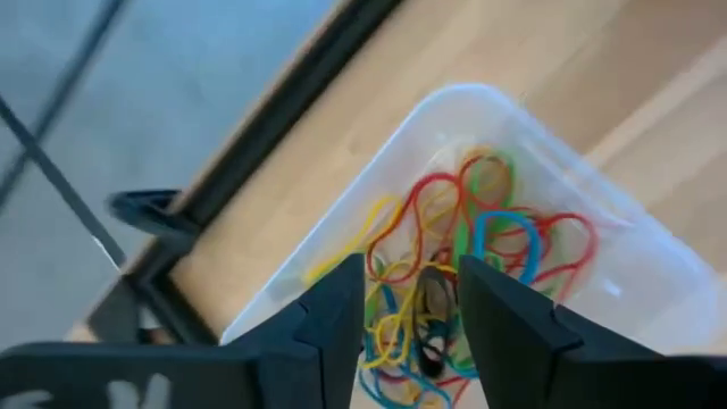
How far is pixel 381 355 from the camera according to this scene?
23.3 cm

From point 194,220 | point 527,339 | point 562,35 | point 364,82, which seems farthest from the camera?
point 194,220

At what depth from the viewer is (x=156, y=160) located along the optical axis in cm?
131.3

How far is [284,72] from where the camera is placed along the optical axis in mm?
245

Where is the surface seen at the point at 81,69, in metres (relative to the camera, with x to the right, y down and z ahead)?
(-1.095, -0.531, 1.395)

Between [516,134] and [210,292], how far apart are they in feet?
0.825

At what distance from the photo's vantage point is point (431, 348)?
22.2 centimetres

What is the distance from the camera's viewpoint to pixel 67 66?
1.416 meters

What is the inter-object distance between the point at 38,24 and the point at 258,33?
101.2cm

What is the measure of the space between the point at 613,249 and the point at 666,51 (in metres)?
0.111

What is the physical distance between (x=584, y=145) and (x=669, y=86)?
5.1 centimetres

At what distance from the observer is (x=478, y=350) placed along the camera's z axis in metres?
0.088

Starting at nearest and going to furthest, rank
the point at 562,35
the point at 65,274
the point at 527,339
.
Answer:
the point at 527,339 < the point at 562,35 < the point at 65,274

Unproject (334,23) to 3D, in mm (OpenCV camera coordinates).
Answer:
(-21, -118, 233)

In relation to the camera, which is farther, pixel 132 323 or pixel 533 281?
pixel 132 323

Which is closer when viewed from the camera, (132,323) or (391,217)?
(391,217)

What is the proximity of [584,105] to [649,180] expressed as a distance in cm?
5.4

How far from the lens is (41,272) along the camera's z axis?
60.29 inches

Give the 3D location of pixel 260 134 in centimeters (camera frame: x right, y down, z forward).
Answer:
(-7.4, -5.1, 25.5)

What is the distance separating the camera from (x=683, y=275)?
0.201 metres

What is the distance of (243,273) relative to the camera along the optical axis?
0.923 ft

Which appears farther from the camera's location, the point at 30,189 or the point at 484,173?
the point at 30,189

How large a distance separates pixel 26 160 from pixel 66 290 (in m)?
0.570
